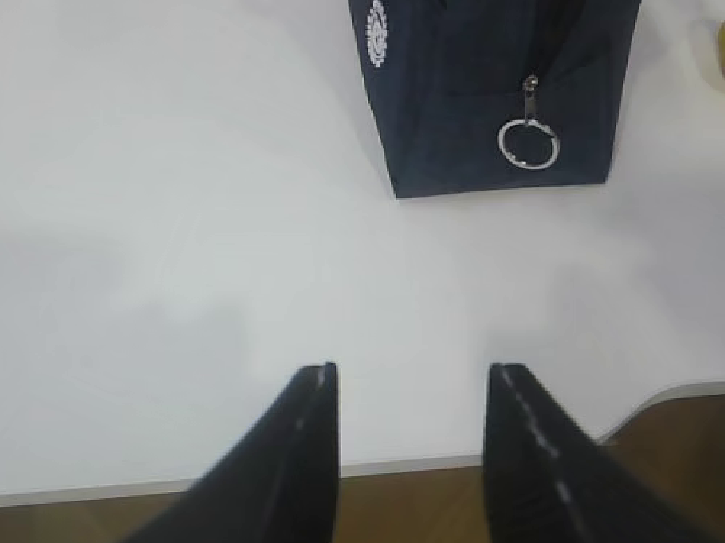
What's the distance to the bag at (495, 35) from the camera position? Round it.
12 in
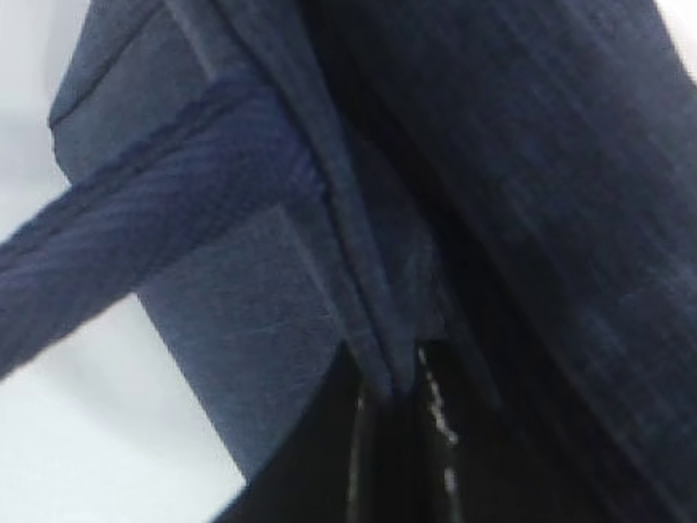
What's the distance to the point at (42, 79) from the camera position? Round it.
11 in
